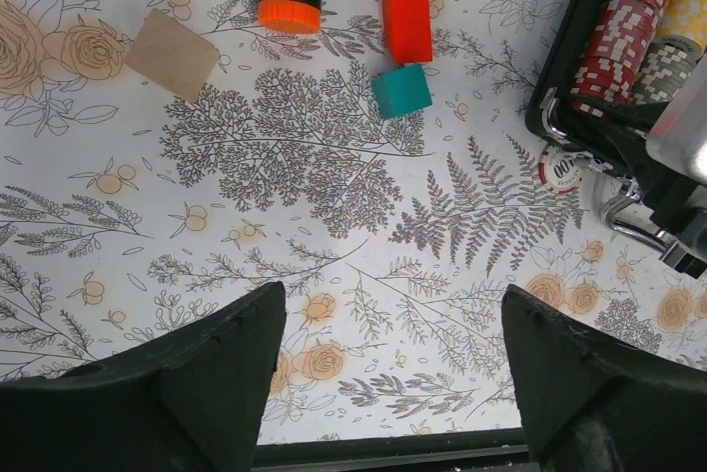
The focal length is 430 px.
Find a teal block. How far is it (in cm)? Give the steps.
Pixel: (401, 89)
Edge pixels: (376, 99), (426, 84)
Size in the image = √((426 − 376)² + (99 − 84)²) = 52 px
Actual size ≈ 3.1 cm
Distance = focal length × actual size ÷ size in the image = 430 × 3.1 ÷ 52 = 25.6 cm
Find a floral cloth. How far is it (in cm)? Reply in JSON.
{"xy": [157, 202], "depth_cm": 24.1}
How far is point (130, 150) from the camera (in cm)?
23.2
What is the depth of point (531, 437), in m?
0.115
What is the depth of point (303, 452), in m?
0.301
